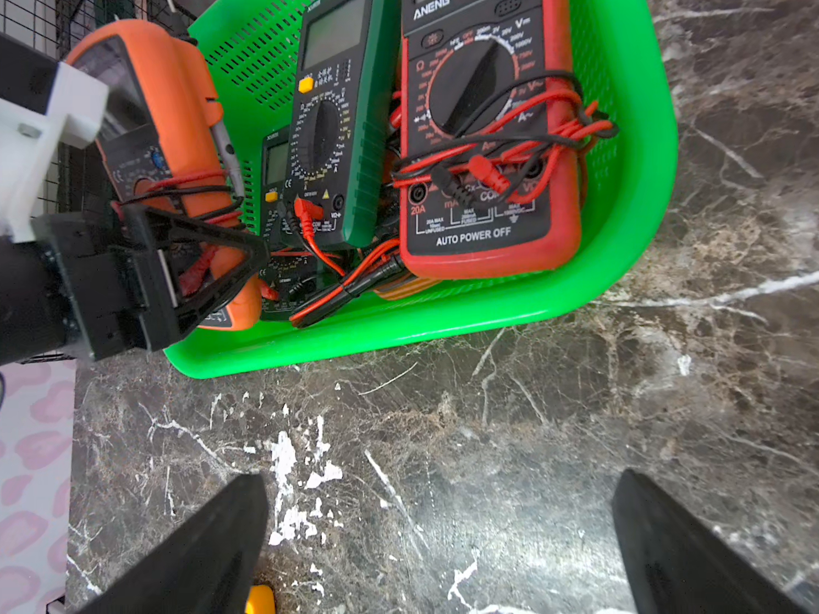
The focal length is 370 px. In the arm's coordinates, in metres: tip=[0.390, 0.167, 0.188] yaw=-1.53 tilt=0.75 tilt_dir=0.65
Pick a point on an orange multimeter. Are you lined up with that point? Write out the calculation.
Orange multimeter: at (159, 97)
Going straight down, the gripper lands at: (561, 400)
Error right in the picture ≈ -0.184 m
Error up in the picture ≈ 0.162 m
Picture right, in the arm's axes = (cos(yaw), sin(yaw)) = (cos(-1.53), sin(-1.53)) = (0.041, -0.999)
Picture up, in the arm's axes = (-sin(yaw), cos(yaw)) = (0.999, 0.041)
Move = error right × picture right + error up × picture up = -0.184 × (0.041, -0.999) + 0.162 × (0.999, 0.041) = (0.154, 0.190) m
New position = tip + move = (0.390, 0.167) + (0.154, 0.190) = (0.544, 0.357) m
Length of the move = √(0.154² + 0.190²) = 0.245 m
Lined up (within 0.02 m)? 0.245 ≥ 0.02, so no
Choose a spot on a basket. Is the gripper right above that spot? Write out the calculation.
Basket: at (657, 126)
Going straight down, the gripper lands at: (561, 400)
Error right in the picture ≈ 0.058 m
Error up in the picture ≈ 0.116 m
Picture right, in the arm's axes = (cos(yaw), sin(yaw)) = (cos(-1.53), sin(-1.53)) = (0.041, -0.999)
Picture up, in the arm's axes = (-sin(yaw), cos(yaw)) = (0.999, 0.041)
Move = error right × picture right + error up × picture up = 0.058 × (0.041, -0.999) + 0.116 × (0.999, 0.041) = (0.118, -0.053) m
New position = tip + move = (0.390, 0.167) + (0.118, -0.053) = (0.508, 0.114) m
Length of the move = √(0.118² + (-0.053)²) = 0.129 m
Lined up (within 0.02 m)? 0.129 ≥ 0.02, so no
